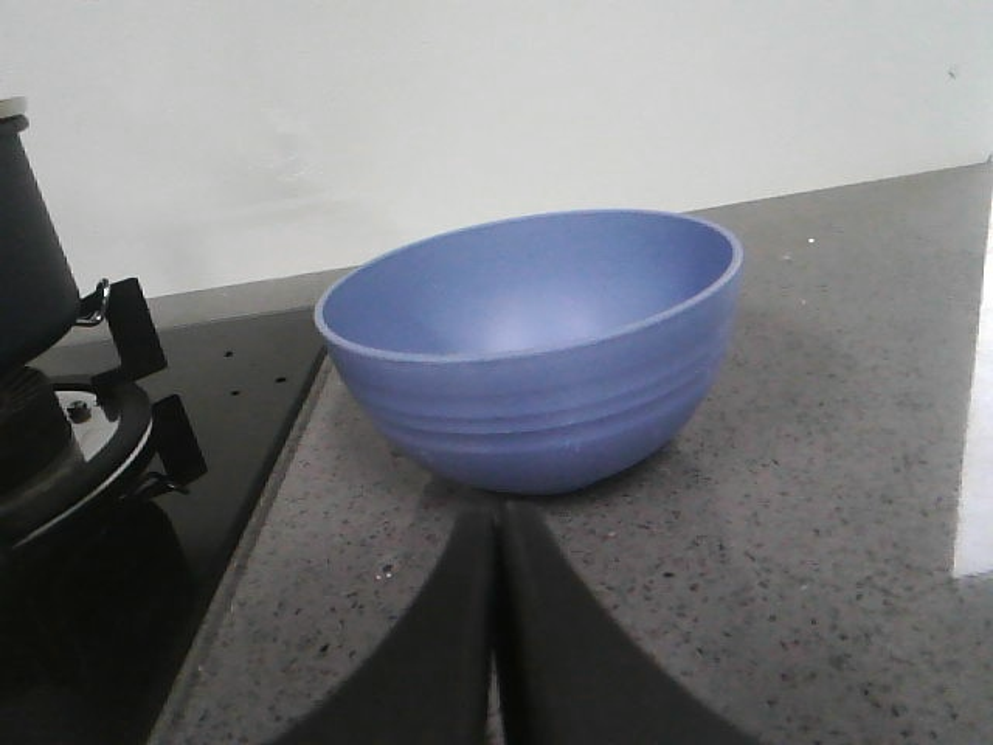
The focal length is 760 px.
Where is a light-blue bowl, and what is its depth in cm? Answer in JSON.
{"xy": [529, 356], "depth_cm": 20.2}
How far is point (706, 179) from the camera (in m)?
0.590
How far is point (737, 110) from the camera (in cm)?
57.1
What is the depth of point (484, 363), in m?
0.205
